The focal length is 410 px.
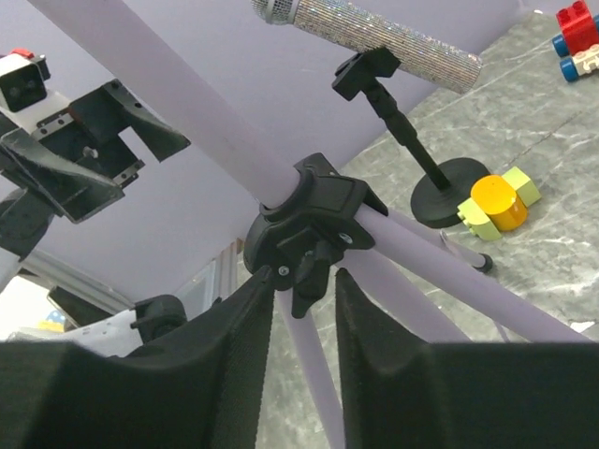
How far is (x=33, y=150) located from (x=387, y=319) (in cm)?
40.0

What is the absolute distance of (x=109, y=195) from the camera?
0.380 metres

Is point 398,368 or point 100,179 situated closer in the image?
point 398,368

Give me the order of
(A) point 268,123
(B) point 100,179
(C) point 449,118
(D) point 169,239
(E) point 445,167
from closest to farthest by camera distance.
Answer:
1. (B) point 100,179
2. (E) point 445,167
3. (C) point 449,118
4. (A) point 268,123
5. (D) point 169,239

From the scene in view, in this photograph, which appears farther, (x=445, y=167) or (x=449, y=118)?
(x=449, y=118)

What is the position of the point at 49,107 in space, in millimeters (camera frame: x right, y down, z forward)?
(-256, -120, 424)

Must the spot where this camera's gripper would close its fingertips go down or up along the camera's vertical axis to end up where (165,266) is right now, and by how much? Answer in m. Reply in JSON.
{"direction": "down", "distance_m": 0.075}

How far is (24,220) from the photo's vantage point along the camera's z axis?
0.482 meters

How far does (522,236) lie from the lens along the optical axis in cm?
41.8

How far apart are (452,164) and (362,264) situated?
421mm

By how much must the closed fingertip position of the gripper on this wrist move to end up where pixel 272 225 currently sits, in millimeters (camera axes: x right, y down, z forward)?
(-12, -17, 18)

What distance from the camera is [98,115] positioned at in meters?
0.437

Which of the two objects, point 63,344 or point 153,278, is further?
point 153,278

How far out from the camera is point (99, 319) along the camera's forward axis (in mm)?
922

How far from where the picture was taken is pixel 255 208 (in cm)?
86.7

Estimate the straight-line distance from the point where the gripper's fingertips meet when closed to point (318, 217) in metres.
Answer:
0.025

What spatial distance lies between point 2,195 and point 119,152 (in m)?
0.482

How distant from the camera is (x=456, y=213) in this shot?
0.485 m

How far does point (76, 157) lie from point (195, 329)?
42.0 centimetres

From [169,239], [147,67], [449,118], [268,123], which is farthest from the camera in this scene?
[169,239]

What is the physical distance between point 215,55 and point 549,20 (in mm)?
541

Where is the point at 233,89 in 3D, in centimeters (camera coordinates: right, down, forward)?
(-11.7, -24.0, 72.6)

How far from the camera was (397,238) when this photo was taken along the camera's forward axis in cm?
16.3

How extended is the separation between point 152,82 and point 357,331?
0.112m

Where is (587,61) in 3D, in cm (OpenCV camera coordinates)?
(34.8, -19.7, 46.8)

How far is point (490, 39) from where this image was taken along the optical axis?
28.60 inches

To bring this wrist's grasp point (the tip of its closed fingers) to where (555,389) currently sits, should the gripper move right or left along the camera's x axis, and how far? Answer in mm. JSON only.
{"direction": "right", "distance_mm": 19}
